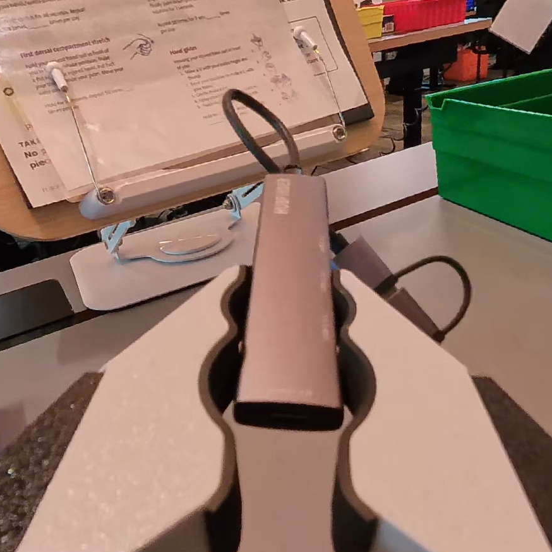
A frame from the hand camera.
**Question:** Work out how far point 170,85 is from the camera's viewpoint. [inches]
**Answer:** 15.0

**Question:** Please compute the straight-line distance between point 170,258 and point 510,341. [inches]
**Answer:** 12.1

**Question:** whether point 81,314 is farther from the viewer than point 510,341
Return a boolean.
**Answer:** true

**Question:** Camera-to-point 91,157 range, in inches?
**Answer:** 13.4

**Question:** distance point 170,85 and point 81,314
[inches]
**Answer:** 7.7

